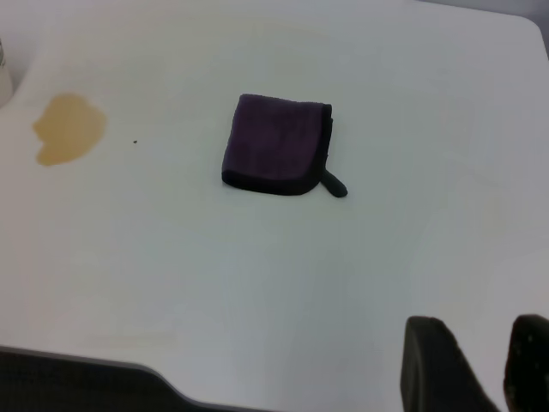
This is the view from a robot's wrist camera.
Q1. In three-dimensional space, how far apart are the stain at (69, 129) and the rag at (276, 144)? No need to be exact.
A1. 9 in.

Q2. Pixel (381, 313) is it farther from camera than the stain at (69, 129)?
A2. No.

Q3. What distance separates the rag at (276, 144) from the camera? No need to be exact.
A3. 23 in.

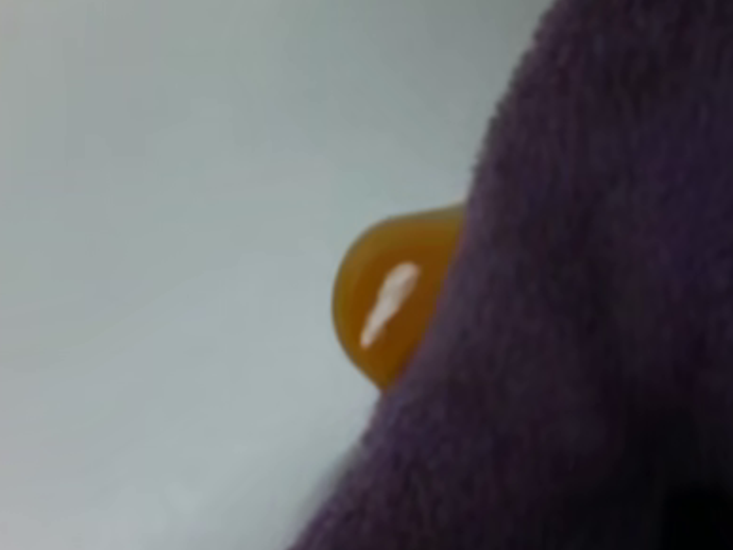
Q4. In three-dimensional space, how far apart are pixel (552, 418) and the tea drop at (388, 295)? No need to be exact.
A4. 1 in.

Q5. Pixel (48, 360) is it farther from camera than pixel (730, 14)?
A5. Yes.

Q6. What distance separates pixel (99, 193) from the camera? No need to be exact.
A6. 5 in.

